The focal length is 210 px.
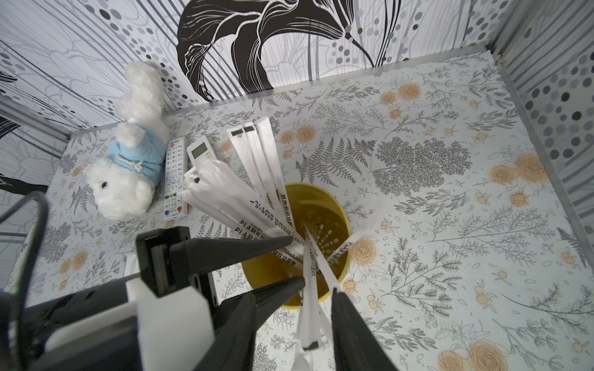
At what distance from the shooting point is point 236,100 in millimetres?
529

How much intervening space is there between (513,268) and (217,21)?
60.2 centimetres

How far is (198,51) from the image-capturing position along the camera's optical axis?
1.465 ft

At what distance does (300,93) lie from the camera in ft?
1.550

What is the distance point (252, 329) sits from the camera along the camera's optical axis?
0.085 metres

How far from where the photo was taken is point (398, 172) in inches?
14.08

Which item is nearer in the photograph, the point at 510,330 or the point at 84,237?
the point at 510,330

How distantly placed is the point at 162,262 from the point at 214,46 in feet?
1.475

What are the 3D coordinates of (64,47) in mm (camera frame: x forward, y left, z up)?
(438, 485, 271)

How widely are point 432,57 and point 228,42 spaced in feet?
1.387

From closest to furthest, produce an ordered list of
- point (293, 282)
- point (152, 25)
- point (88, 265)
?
point (293, 282) < point (152, 25) < point (88, 265)

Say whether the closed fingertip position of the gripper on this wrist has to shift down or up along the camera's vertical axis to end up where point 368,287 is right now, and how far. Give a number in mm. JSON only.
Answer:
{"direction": "down", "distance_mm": 92}

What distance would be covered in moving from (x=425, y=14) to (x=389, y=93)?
0.135 m

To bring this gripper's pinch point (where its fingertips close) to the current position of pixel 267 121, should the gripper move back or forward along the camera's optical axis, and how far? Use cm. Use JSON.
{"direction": "forward", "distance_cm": 9.2}

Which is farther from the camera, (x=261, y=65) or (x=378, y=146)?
(x=261, y=65)

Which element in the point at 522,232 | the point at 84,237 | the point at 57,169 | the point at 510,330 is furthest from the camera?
the point at 57,169

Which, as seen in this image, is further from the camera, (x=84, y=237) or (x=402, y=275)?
(x=84, y=237)

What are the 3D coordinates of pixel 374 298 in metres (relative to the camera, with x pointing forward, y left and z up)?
(0.305, -0.118, -0.154)

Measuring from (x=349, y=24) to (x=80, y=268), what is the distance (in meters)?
0.739

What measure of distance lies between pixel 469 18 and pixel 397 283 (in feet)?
1.522

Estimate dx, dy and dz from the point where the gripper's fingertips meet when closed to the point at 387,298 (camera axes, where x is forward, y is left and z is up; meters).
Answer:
(0.206, -0.134, -0.102)

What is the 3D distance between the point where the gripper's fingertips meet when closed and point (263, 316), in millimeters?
58

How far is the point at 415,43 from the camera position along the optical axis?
0.424m

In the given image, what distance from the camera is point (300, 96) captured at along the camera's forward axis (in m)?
0.469

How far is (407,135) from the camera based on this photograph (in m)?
0.377

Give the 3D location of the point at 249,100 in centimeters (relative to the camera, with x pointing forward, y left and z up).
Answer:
(50.5, 10.8, 19.3)

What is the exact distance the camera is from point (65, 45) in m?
0.435
